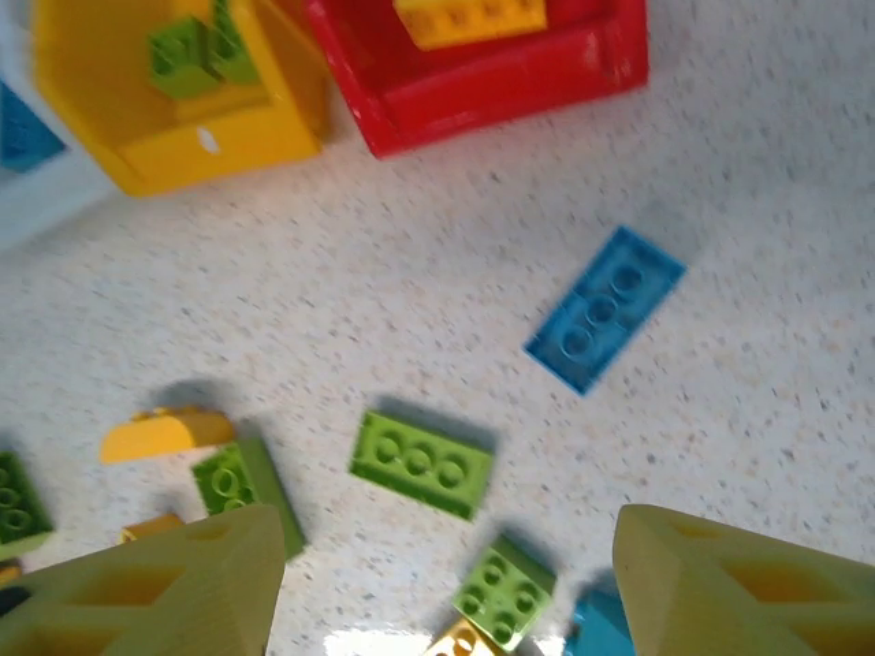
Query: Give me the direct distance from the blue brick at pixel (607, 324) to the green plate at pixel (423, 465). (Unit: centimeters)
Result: ~10.3 centimeters
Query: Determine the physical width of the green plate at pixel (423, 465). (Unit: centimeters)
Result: Roughly 3.0 centimeters.
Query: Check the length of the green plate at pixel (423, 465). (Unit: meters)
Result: Looks like 0.065 meters.
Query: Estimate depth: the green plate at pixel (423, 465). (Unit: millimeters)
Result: The depth is 245 millimeters.
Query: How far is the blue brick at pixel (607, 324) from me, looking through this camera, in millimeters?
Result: Close to 209 millimeters.
